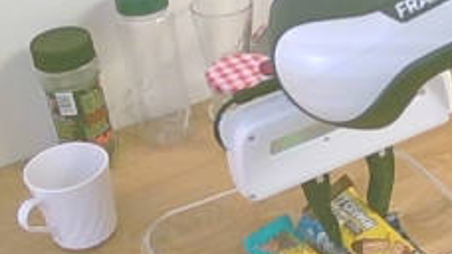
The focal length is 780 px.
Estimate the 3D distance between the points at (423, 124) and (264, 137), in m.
0.147
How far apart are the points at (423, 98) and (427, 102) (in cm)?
0.6
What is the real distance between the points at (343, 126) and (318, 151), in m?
0.177
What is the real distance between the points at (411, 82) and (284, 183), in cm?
23.9
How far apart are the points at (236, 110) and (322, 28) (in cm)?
18.7
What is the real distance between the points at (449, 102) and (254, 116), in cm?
17.3
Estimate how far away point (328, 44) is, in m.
0.424
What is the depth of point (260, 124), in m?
0.597
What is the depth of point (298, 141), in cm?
62.4
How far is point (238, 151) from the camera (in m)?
0.605
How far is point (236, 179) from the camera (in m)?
0.630
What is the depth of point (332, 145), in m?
0.638
